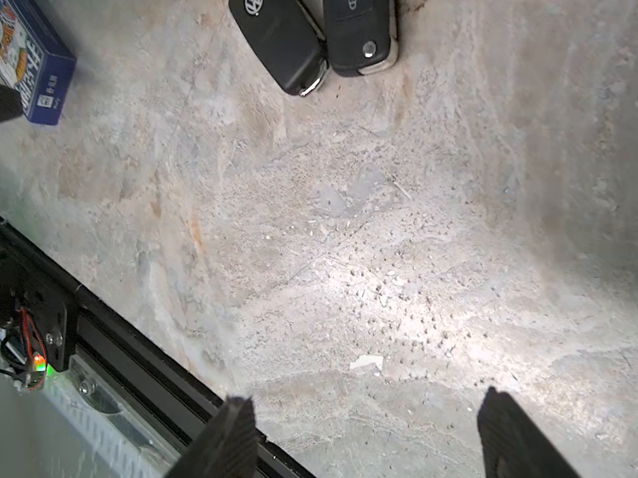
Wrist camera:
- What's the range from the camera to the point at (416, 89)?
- Maybe 7.3 in.
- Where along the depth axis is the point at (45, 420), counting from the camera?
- Looks like 15.3 in.
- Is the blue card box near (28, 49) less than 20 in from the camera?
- Yes.
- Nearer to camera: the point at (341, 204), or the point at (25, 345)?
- The point at (341, 204) is the nearer one.
